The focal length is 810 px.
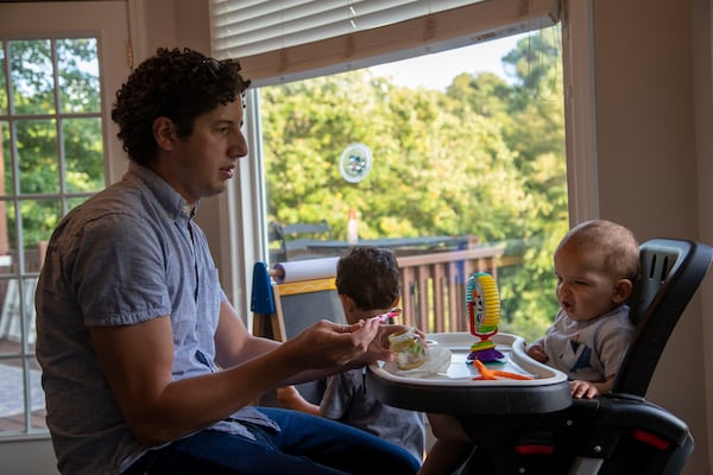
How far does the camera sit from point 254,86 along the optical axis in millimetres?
3311

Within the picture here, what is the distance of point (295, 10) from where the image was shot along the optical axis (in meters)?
3.11

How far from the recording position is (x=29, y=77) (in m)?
3.55

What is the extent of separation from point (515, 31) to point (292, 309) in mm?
1190

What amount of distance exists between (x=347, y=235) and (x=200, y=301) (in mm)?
2695

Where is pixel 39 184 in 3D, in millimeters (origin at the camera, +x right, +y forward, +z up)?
(-1408, 3602, 235)

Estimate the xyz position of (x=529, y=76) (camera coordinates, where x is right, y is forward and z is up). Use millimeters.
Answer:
(544, 2547, 506)

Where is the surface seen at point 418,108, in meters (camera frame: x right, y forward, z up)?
(0.34, 4.45, 0.71)

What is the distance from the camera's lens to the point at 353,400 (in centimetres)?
201

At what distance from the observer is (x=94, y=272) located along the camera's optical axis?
1350 mm

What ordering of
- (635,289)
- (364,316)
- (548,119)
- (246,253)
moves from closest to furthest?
1. (635,289)
2. (364,316)
3. (246,253)
4. (548,119)

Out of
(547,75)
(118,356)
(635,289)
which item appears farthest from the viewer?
(547,75)

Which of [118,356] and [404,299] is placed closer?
[118,356]

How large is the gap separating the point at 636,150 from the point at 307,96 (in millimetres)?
2494

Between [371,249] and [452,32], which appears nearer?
[371,249]

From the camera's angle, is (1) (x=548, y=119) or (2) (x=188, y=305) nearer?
(2) (x=188, y=305)

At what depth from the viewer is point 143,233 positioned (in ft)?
4.61

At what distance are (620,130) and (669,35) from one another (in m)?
0.29

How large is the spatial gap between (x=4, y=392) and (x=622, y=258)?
2.91m

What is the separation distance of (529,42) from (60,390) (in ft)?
5.64

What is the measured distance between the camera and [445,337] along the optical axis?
1871 mm

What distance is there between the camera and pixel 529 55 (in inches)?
99.8

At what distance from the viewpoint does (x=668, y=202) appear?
227 centimetres
